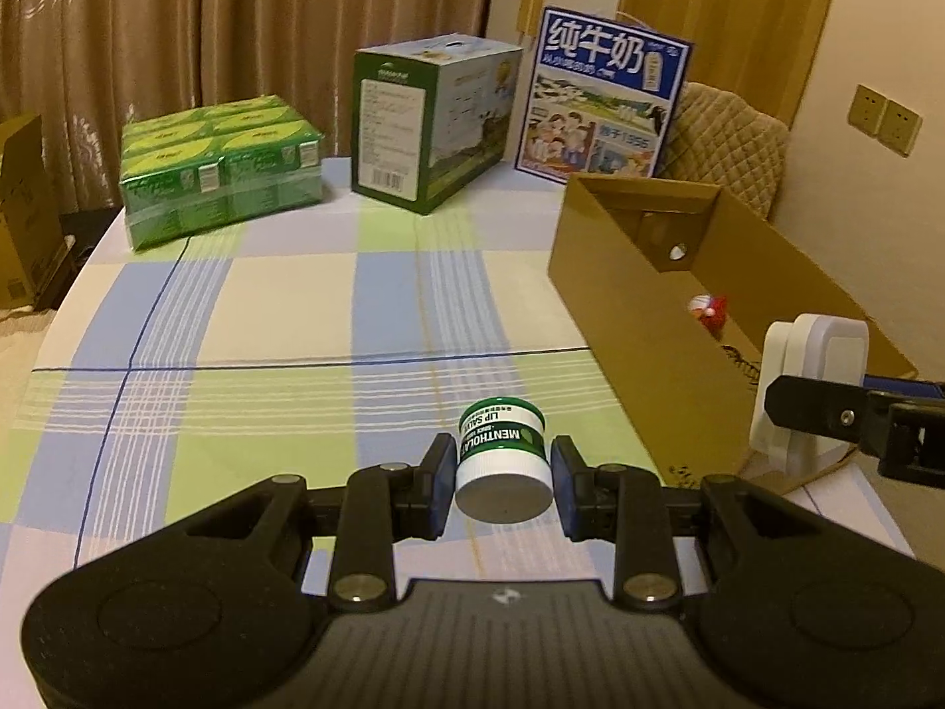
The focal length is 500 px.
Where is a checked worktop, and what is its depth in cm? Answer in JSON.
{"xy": [254, 328], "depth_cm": 42.2}
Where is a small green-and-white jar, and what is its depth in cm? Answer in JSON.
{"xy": [503, 464], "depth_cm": 13.5}
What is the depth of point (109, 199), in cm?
128.4
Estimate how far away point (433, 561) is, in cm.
28.9
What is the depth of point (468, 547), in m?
0.302
